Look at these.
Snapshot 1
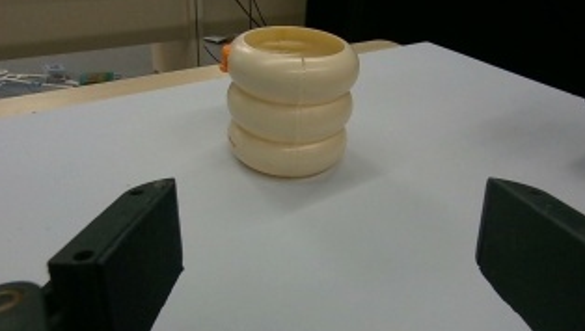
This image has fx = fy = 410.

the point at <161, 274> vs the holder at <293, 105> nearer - the point at <161, 274>
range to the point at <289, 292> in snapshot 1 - 23.5 cm
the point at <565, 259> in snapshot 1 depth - 7.4 cm
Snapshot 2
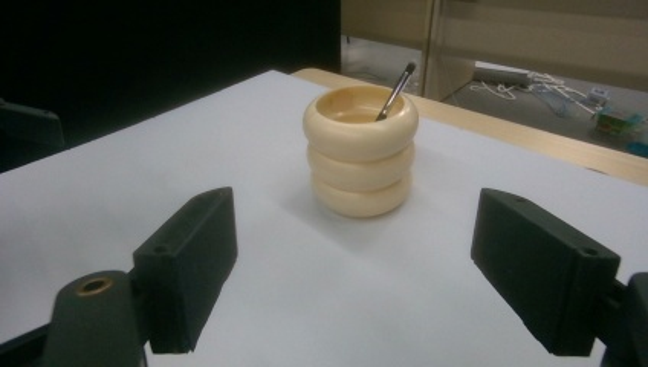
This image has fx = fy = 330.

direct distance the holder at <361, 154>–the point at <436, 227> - 10.6 cm
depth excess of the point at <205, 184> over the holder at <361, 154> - 11.4 cm
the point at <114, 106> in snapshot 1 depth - 41.8 cm
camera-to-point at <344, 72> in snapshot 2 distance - 237.7 cm
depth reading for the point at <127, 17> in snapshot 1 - 158.2 cm
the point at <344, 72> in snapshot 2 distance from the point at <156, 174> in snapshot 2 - 215.1 cm
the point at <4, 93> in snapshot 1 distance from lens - 194.9 cm
